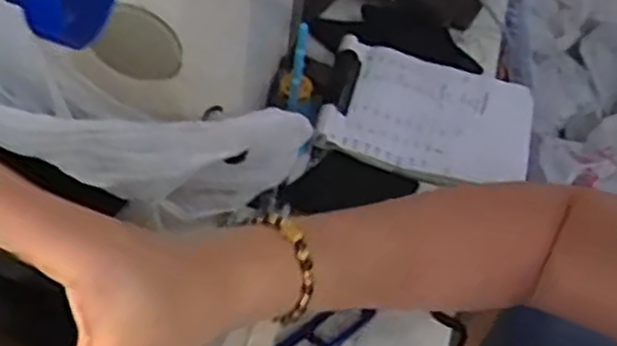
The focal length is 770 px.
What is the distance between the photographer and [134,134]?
37.7cm

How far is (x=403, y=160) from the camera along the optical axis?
0.521 metres

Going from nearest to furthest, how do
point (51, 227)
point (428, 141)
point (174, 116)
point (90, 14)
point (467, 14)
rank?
point (90, 14)
point (51, 227)
point (174, 116)
point (428, 141)
point (467, 14)

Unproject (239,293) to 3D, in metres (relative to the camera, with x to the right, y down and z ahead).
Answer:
(-0.028, 0.050, 0.318)

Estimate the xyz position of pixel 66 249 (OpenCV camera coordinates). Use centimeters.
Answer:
(-8.2, 2.6, 26.5)

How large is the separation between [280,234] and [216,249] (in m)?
0.035

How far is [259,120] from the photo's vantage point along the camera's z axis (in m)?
0.420

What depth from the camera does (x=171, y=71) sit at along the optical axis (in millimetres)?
402

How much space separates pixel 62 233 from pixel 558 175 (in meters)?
0.666

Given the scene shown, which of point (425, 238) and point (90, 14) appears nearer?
point (90, 14)

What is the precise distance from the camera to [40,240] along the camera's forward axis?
0.859ft

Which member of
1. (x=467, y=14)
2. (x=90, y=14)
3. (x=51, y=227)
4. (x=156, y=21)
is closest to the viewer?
(x=90, y=14)

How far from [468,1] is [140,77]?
0.285 m

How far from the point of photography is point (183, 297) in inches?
11.58

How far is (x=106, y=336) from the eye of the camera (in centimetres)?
27.1

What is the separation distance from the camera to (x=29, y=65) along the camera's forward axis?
0.380 meters

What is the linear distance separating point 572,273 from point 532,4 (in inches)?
23.40

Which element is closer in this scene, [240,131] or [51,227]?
[51,227]

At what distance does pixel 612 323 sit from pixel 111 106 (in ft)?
0.922

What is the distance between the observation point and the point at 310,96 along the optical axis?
0.534 metres

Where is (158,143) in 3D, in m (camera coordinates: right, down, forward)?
(-0.074, -0.014, 0.383)

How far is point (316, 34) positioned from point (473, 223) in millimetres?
247

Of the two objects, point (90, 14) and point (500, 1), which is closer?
point (90, 14)
